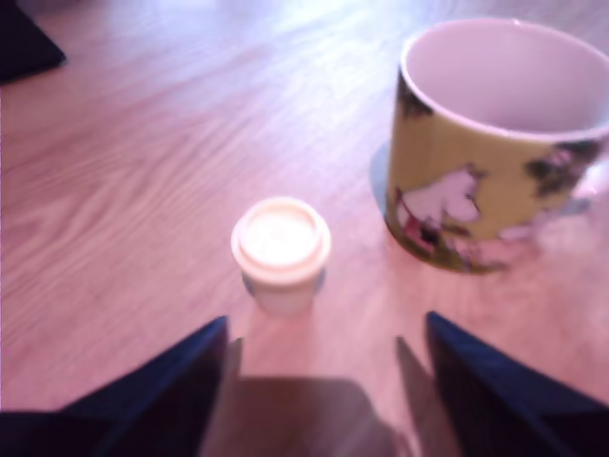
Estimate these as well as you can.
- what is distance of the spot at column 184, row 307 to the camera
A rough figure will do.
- About 18 cm.
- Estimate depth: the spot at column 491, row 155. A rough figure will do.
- About 14 cm.
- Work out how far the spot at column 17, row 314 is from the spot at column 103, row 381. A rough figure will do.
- About 5 cm.
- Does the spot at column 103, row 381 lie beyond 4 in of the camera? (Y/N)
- Y.
